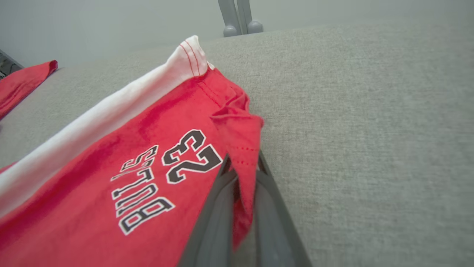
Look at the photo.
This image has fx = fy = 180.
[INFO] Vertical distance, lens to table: 11.0cm.
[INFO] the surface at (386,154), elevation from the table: 0.0cm.
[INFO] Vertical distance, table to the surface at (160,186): 2.2cm.
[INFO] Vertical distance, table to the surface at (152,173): 2.1cm.
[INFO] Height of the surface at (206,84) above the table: 1.5cm.
